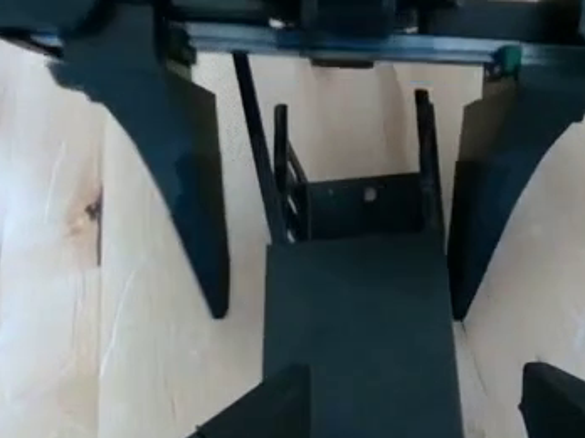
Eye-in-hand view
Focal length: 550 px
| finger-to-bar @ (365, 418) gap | 29 mm |
